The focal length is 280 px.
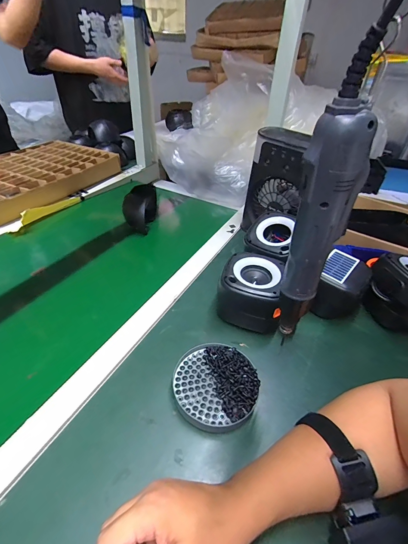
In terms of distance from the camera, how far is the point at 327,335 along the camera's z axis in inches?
18.48

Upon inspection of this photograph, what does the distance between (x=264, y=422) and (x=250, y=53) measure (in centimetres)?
151.9

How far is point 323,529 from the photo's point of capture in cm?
27.8

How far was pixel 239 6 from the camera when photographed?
1293 millimetres

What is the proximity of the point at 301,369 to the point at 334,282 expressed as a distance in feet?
0.48

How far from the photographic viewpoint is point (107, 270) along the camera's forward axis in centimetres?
109.2

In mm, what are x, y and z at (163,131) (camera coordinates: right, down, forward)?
(-195, -671, 1346)

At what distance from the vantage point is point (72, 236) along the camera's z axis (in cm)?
121.0

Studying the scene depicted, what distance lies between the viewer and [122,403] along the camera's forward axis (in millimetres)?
359

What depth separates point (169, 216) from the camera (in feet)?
3.41

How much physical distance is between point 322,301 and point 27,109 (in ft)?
7.14

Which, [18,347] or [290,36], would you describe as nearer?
[290,36]

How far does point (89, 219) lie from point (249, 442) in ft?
3.68

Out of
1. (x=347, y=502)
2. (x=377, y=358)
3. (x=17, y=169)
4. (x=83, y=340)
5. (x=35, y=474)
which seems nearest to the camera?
(x=347, y=502)

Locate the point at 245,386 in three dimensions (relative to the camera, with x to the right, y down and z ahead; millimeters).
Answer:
(55, 149, 367)

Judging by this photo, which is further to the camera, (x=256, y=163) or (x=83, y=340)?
(x=83, y=340)

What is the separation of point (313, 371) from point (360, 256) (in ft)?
0.99

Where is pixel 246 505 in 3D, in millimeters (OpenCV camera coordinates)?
(37, 201, 242)

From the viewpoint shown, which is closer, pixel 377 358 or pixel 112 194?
pixel 377 358

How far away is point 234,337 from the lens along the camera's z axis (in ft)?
1.48

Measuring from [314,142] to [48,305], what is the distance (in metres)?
1.08

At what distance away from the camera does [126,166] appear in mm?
1022

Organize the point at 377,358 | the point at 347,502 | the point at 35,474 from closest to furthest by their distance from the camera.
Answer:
1. the point at 347,502
2. the point at 35,474
3. the point at 377,358
